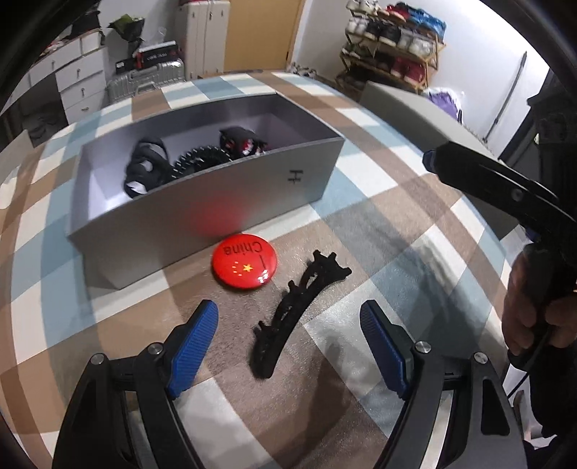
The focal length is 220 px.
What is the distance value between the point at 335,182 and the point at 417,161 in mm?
188

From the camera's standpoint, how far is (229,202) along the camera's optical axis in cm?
12.6

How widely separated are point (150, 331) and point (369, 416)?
14.6cm

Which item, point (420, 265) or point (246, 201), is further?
point (420, 265)

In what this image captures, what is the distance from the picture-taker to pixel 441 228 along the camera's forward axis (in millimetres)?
211

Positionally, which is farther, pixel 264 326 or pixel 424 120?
pixel 424 120

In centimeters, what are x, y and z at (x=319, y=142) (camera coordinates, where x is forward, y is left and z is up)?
(13.0, -2.0, 6.6)

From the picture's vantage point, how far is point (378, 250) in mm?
174

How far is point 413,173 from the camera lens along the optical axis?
261mm

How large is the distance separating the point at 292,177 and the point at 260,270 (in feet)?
0.210

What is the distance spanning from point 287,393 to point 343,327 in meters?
0.056

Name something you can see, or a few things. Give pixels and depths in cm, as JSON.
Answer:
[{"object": "red badge", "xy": [242, 267], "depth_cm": 13.6}, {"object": "black hair clip", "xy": [294, 318], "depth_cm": 12.4}]

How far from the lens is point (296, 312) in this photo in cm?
12.6

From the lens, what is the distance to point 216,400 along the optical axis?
9.7 centimetres

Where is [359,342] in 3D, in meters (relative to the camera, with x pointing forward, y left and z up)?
(0.131, -0.046, -0.062)

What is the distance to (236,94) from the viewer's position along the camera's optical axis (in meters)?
0.300

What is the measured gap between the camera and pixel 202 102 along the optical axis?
144 mm

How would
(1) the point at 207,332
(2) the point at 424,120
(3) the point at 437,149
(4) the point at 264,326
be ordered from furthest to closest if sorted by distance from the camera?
(2) the point at 424,120, (4) the point at 264,326, (1) the point at 207,332, (3) the point at 437,149
